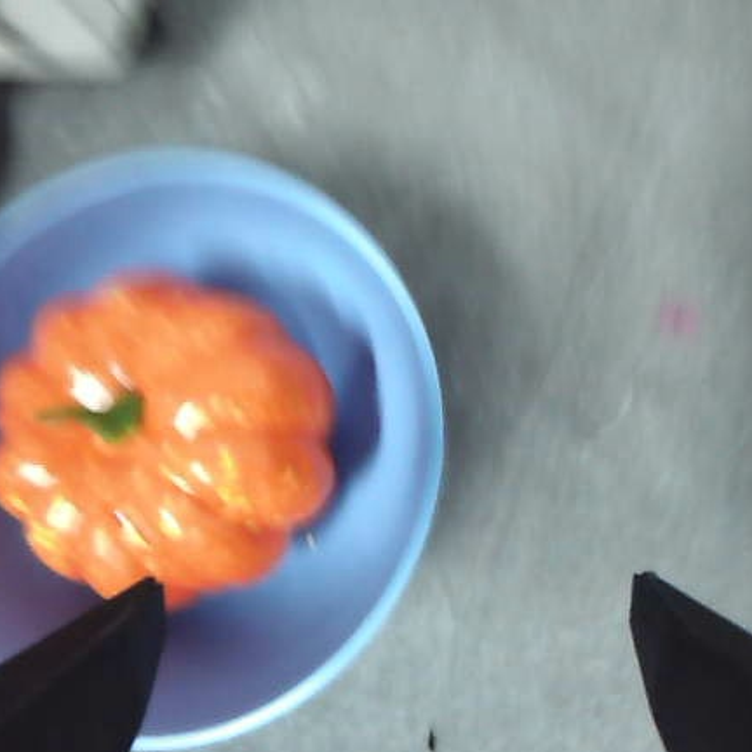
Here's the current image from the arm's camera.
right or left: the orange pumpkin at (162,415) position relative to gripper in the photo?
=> left
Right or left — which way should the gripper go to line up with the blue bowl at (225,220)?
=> left
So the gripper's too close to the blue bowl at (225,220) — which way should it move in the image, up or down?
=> down
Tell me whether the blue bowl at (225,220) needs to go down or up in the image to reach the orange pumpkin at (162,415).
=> down
